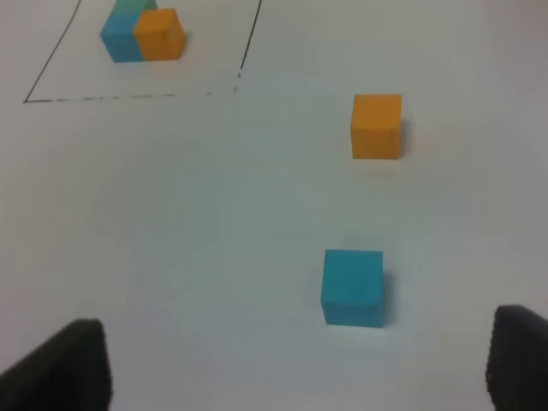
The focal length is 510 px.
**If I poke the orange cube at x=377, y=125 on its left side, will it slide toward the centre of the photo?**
no

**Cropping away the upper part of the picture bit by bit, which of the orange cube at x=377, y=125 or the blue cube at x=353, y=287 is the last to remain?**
the blue cube

